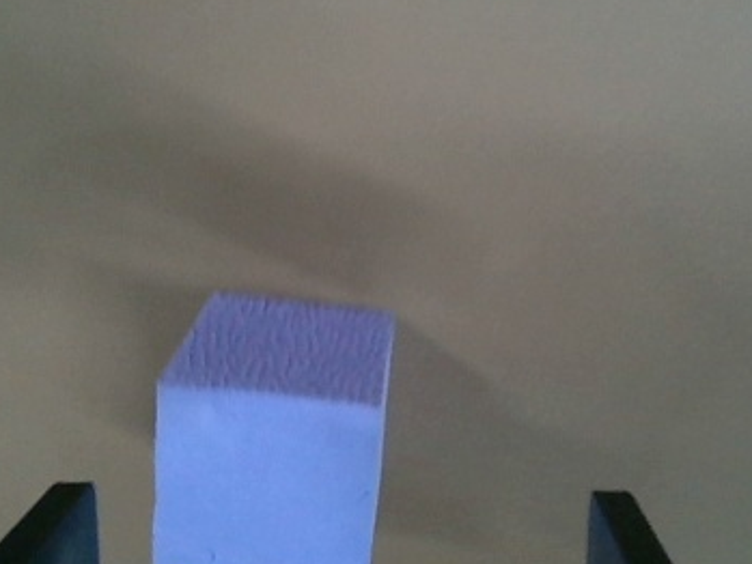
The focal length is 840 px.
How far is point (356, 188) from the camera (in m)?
0.25
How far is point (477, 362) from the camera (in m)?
0.27
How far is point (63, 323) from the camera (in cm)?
28.2
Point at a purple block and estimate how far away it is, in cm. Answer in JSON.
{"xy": [272, 388], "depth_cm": 21.8}
